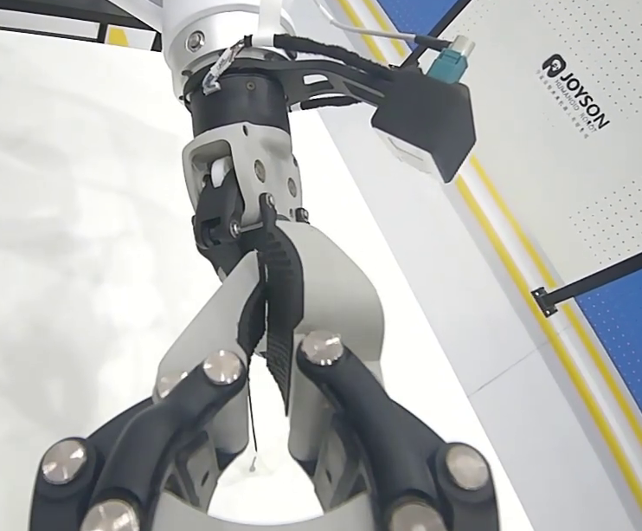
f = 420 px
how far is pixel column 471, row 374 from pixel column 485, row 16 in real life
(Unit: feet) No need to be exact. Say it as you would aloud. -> Four feet
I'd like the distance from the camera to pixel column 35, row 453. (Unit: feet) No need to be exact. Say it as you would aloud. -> One foot
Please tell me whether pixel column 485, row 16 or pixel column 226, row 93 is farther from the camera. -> Pixel column 485, row 16
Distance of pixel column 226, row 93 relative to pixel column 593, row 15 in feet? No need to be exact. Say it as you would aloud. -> Five feet
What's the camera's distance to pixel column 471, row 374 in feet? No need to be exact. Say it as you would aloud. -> Five feet
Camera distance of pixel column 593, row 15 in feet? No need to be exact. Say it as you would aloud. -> Four feet
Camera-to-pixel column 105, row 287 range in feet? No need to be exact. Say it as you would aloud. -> One foot
